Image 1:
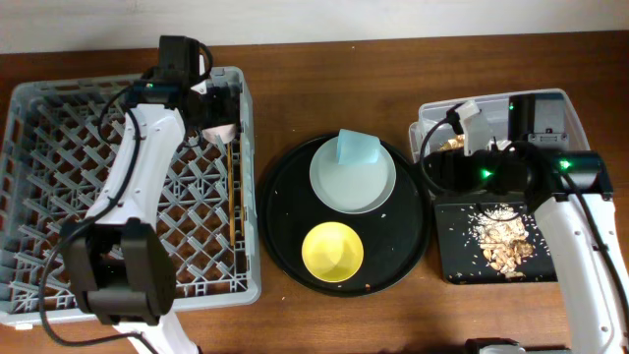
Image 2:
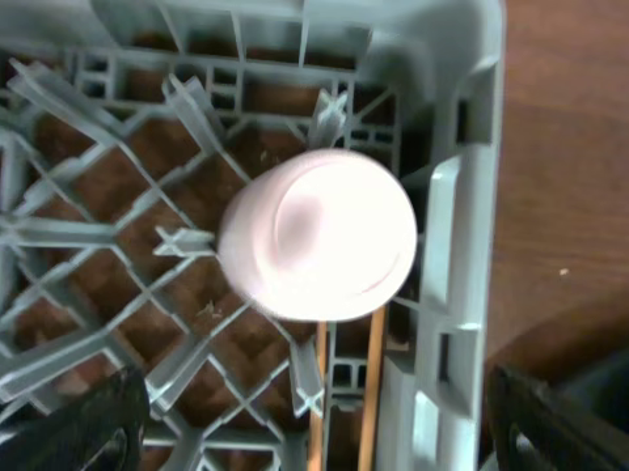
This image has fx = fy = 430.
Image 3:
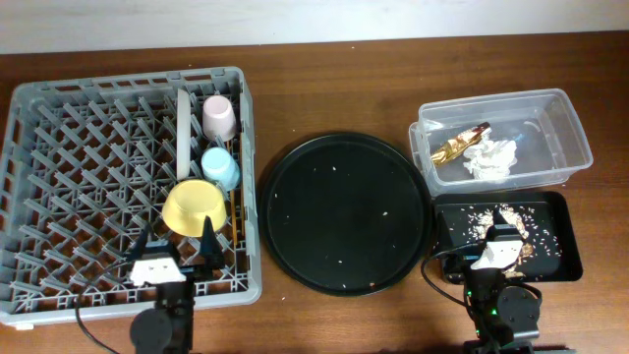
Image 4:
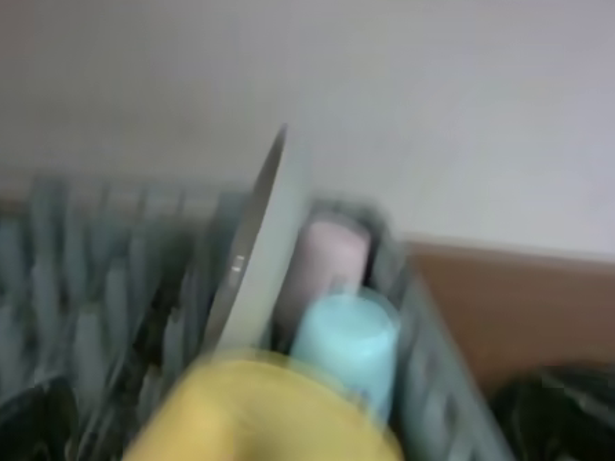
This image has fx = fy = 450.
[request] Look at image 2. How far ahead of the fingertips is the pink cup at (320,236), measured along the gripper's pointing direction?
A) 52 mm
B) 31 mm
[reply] A
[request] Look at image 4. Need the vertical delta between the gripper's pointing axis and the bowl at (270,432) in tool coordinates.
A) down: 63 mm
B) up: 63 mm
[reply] A
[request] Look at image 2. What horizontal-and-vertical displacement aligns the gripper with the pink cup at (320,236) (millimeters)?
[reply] Right: 1 mm, up: 12 mm
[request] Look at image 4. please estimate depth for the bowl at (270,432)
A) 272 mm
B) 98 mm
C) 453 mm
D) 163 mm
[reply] D
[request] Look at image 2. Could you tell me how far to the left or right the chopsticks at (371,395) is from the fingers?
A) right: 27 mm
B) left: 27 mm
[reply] A
